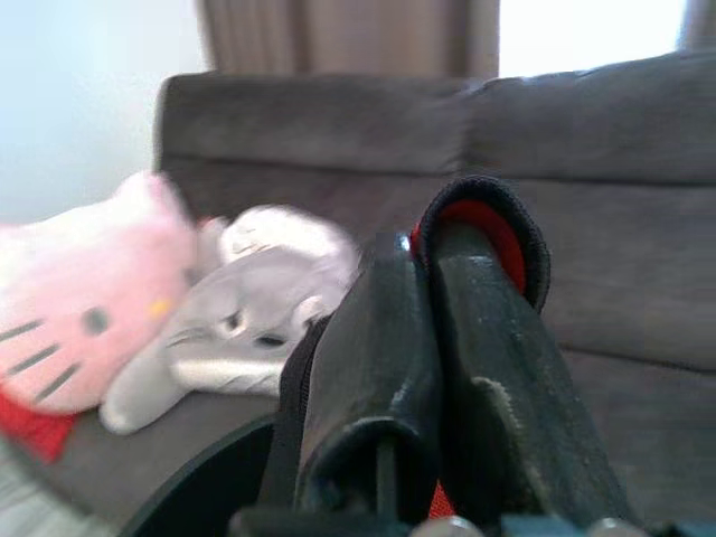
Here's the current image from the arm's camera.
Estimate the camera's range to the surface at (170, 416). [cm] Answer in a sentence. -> It's roughly 70.5 cm from the lens.
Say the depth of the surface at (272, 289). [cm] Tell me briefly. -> About 65.7 cm.
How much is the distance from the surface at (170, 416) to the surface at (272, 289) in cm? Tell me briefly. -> Estimated: 26.7 cm.
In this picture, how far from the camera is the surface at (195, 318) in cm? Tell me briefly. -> Somewhere near 68.2 cm.
